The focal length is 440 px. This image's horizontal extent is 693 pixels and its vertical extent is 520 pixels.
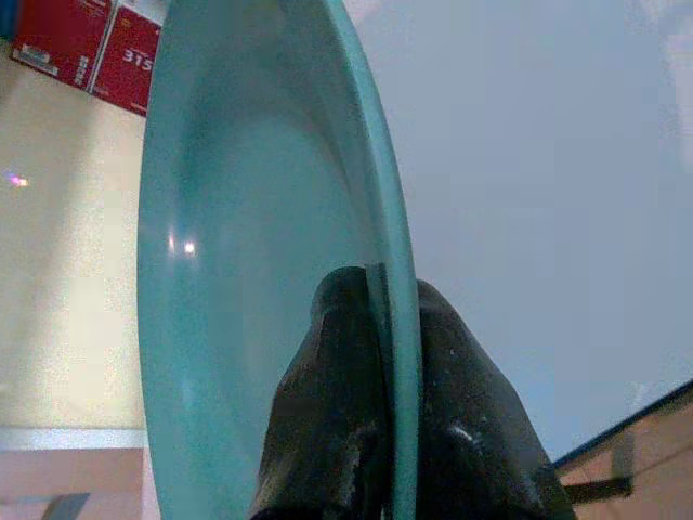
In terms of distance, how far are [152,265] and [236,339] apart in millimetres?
71

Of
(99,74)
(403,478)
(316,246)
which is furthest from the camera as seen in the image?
(99,74)

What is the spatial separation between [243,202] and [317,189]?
0.06 metres

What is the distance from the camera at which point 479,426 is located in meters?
0.06

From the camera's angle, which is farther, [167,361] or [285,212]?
[167,361]

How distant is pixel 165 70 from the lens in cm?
16.7

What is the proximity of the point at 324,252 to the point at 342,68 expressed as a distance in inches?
2.20

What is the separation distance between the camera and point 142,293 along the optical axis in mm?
217

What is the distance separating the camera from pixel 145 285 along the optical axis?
8.51 inches

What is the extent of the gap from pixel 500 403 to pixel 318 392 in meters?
0.03

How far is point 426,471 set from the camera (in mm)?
59

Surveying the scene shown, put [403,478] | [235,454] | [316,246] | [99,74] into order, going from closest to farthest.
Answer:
[403,478], [316,246], [235,454], [99,74]

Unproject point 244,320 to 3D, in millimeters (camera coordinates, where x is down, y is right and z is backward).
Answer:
(25, -40, -169)

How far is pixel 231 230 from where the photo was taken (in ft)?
0.57

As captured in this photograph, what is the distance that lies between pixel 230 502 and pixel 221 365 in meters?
0.05

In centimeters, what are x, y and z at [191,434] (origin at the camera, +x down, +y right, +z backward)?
(7.9, -6.8, -19.2)

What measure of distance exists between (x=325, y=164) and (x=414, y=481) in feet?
0.24

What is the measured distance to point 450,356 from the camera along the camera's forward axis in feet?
0.21

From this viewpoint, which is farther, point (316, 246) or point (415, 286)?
point (316, 246)

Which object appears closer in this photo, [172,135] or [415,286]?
[415,286]

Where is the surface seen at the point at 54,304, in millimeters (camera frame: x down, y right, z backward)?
(47, -277, -414)

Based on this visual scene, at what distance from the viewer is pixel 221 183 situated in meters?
0.17

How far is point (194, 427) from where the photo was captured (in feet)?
0.63
